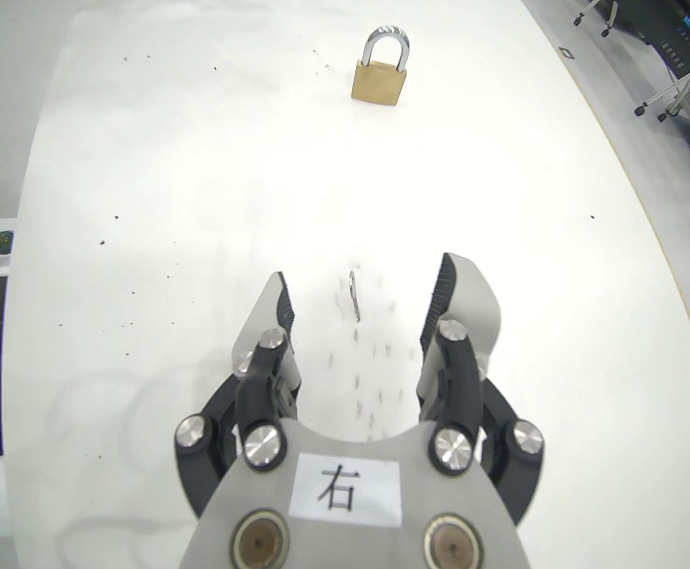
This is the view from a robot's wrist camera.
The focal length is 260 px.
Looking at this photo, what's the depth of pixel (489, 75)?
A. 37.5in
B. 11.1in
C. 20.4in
B.
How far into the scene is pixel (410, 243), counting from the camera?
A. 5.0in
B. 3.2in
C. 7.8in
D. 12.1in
C.
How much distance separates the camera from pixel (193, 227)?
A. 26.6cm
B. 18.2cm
B.
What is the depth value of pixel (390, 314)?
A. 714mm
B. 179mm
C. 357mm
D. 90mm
B.
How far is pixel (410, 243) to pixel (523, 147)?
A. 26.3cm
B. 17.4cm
B.
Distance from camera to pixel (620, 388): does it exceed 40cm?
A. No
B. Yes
A.
